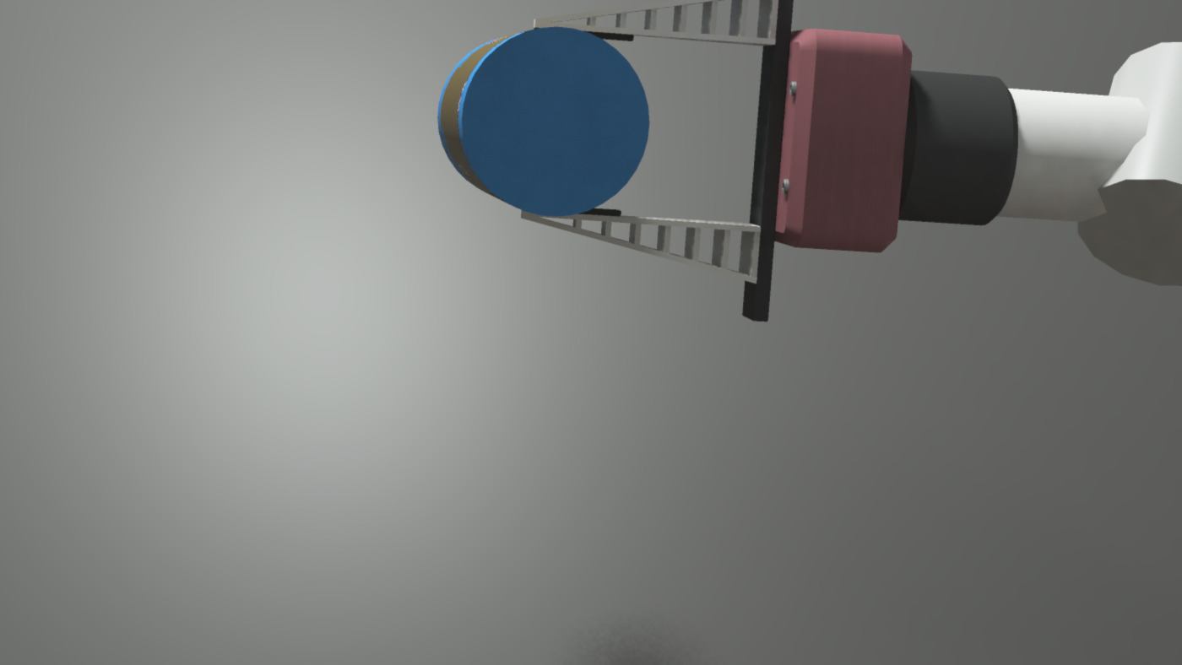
Of the pair pixel 434,149 and pixel 1123,155, the one farther out is pixel 434,149.
Between the bottle at 545,120 and pixel 278,648, the nearer to the camera turns out to be the bottle at 545,120.
The distance of the bottle at 545,120 from pixel 1146,300 is about 442 millimeters.
The distance from the camera to pixel 559,182 is 676 millimeters.
In this photo, of pixel 951,282 and pixel 788,90, the more distant one is pixel 951,282.
distance from pixel 434,149 to pixel 951,282 is roughly 258 millimeters
Pixel 1146,300 sits 1014 millimeters from the camera.
